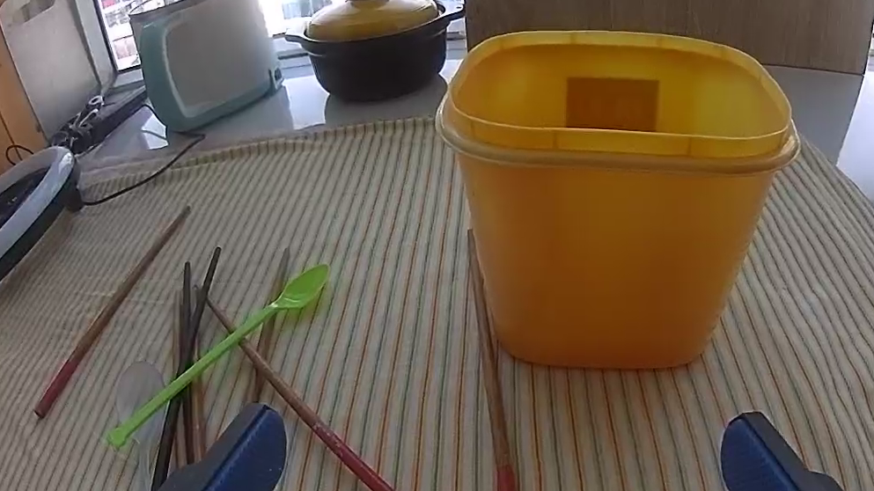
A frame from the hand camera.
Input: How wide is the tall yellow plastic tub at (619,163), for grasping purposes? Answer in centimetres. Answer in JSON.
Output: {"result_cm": 12.0}
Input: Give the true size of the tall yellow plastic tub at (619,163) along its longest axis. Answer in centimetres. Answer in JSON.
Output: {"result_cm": 17.3}
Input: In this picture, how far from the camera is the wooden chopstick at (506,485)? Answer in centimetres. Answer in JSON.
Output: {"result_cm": 22.7}
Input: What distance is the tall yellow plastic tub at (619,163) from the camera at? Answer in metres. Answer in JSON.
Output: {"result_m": 0.181}
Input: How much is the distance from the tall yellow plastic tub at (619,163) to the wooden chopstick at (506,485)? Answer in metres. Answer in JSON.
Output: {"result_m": 0.147}
